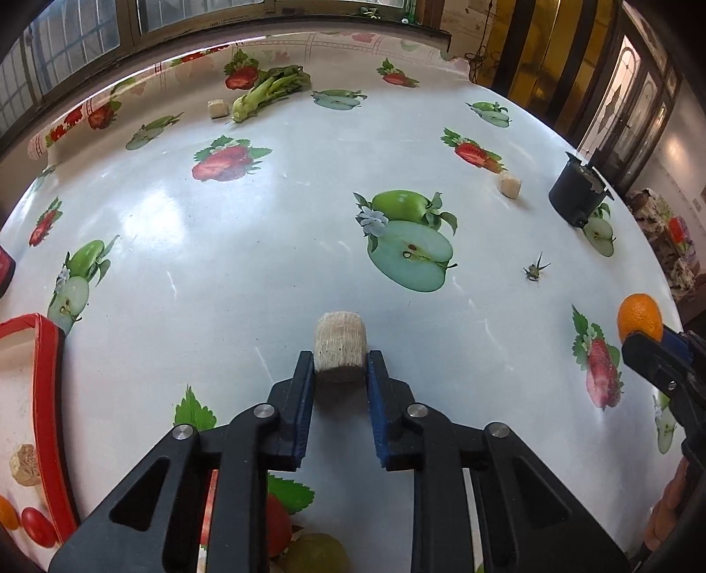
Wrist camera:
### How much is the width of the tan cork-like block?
2.3 centimetres

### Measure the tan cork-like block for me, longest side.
3.2 centimetres

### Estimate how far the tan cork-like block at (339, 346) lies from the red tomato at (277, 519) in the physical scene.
7.9 centimetres

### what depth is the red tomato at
7.6 centimetres

